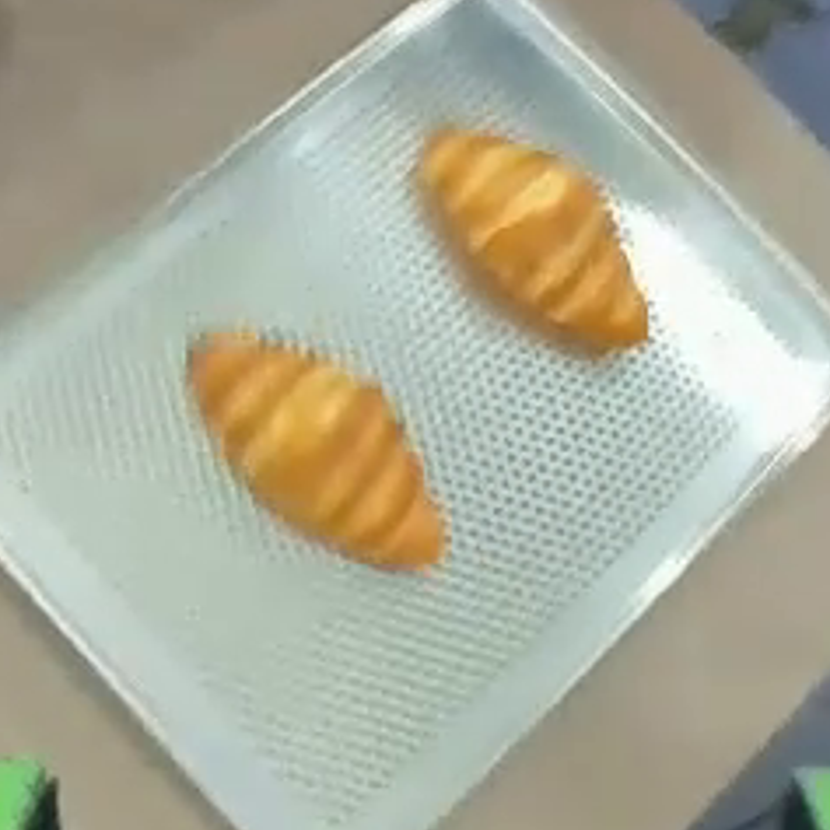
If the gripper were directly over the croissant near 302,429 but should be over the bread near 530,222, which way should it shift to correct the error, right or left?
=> Right.
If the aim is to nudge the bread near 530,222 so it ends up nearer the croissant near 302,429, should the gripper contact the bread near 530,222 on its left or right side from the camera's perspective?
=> Right.
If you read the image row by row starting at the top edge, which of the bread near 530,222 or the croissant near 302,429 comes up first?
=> The bread.
